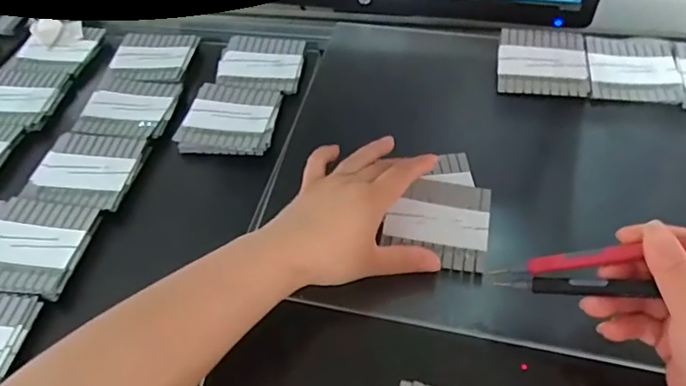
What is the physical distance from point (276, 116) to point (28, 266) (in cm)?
22.9

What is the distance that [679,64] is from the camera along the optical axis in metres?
0.494

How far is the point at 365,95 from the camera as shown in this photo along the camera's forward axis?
0.588m

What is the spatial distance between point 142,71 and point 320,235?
290 mm

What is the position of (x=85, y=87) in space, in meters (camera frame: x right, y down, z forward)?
(-0.255, -0.104, 0.546)

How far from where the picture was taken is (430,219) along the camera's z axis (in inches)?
16.28

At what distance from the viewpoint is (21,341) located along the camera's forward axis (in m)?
0.363

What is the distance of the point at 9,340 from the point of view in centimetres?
35.9

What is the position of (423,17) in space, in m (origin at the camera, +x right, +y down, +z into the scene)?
(0.085, -0.187, 0.587)

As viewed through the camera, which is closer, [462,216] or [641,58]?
[462,216]

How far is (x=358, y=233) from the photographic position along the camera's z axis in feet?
1.215

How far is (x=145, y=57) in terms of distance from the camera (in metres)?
0.550

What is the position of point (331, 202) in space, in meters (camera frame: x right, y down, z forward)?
(-0.008, 0.006, 0.369)

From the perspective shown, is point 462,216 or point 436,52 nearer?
point 462,216

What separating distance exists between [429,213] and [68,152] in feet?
1.006

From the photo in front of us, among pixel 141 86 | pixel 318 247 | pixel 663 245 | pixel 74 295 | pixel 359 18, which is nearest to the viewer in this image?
pixel 663 245

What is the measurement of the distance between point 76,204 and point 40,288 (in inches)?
2.95

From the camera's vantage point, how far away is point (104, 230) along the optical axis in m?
0.437

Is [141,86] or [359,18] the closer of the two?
[141,86]

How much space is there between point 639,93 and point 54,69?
1.809 ft

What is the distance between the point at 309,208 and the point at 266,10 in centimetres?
37.7

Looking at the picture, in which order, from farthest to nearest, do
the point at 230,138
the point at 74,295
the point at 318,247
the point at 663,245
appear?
the point at 230,138 → the point at 74,295 → the point at 318,247 → the point at 663,245

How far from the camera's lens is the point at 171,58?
1.807 ft
